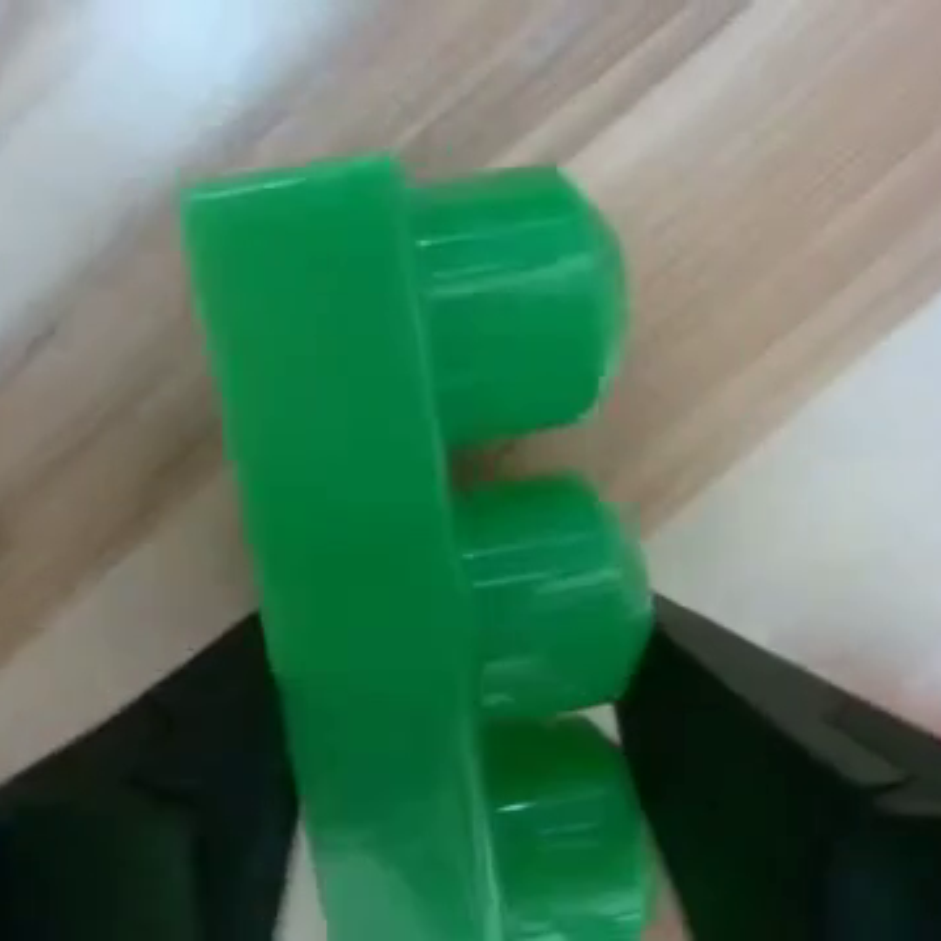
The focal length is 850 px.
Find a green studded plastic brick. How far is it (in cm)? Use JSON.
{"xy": [409, 304], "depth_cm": 7.2}
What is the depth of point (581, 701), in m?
0.09
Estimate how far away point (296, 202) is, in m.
0.07
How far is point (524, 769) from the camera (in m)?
0.09
